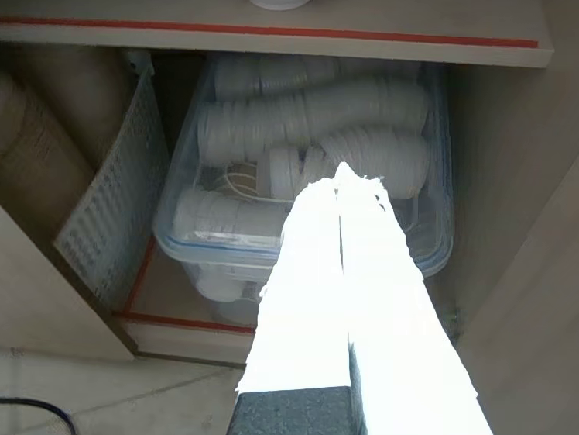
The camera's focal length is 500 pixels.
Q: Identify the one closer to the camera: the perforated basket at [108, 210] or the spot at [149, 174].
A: The perforated basket at [108, 210]
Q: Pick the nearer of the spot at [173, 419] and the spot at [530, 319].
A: The spot at [530, 319]
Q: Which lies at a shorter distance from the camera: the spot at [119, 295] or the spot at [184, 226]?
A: The spot at [184, 226]
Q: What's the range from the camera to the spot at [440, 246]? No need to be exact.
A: 0.49 meters
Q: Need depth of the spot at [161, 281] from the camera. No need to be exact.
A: 0.74 meters
